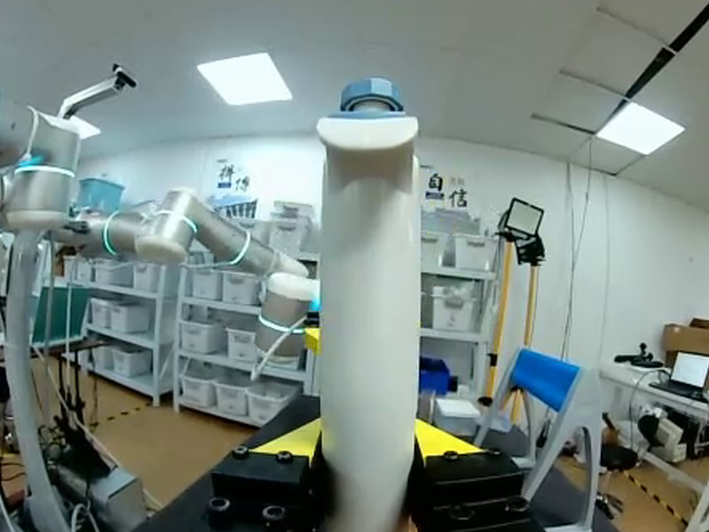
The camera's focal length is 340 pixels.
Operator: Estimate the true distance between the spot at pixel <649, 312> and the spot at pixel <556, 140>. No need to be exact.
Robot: 1.9 m
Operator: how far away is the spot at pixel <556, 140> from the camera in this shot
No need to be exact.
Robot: 2.4 m
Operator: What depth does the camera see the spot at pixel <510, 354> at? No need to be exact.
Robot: 2.5 m
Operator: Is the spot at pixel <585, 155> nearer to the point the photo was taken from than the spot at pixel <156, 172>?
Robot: Yes
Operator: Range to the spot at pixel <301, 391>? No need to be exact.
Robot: 2.5 m
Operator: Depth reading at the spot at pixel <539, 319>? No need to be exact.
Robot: 2.5 m
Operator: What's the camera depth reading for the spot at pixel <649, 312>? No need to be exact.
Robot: 2.3 m
